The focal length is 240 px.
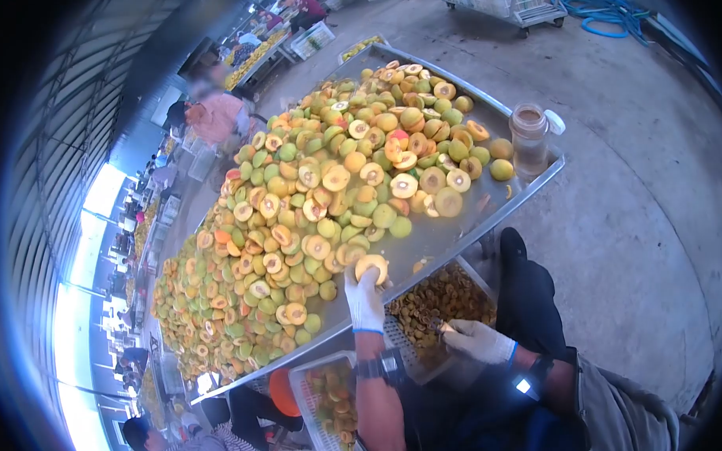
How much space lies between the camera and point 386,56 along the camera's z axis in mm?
998

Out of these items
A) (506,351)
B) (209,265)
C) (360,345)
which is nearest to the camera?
(506,351)

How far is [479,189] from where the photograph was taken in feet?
1.837

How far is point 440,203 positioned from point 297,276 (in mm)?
458

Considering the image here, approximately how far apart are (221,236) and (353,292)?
529 mm

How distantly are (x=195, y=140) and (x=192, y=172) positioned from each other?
0.569m

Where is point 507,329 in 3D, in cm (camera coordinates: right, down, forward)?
(27.1, 19.3, 36.3)

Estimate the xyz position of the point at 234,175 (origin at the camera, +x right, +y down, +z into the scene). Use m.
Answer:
(-0.407, -0.163, 0.694)

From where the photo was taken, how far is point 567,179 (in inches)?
29.88

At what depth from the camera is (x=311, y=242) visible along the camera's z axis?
673 mm

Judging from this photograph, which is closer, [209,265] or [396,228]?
[396,228]

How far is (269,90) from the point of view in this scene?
2965mm

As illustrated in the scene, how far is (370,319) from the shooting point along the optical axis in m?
0.431

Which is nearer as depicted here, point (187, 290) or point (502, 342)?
point (502, 342)

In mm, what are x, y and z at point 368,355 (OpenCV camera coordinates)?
(10, 235, 395)

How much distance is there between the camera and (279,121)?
806mm

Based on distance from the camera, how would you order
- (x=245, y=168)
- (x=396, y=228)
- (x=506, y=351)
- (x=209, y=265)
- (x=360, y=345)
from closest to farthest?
1. (x=506, y=351)
2. (x=360, y=345)
3. (x=396, y=228)
4. (x=245, y=168)
5. (x=209, y=265)

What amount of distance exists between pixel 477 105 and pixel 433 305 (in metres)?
0.718

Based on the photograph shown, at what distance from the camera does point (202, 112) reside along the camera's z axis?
1272 millimetres

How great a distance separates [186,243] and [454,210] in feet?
5.458

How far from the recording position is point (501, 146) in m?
0.520

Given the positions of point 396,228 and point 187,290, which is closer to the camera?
point 396,228

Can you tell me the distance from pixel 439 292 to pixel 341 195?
0.522m
